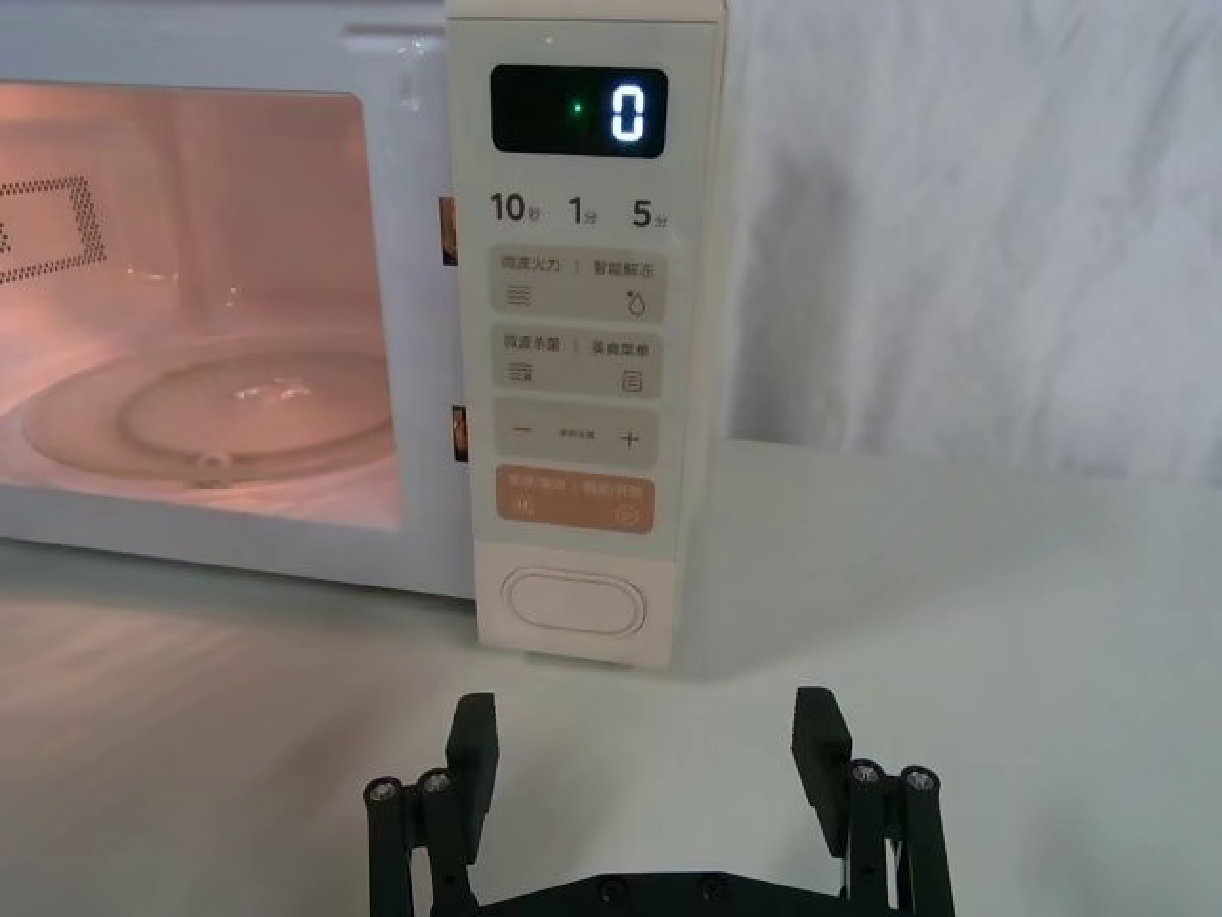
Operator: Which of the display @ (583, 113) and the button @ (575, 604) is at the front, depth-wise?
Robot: The display is closer to the camera.
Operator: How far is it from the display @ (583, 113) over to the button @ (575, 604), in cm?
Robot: The distance is about 17.6 cm.
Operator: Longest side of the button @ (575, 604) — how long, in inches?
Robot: Approximately 2.2 in.
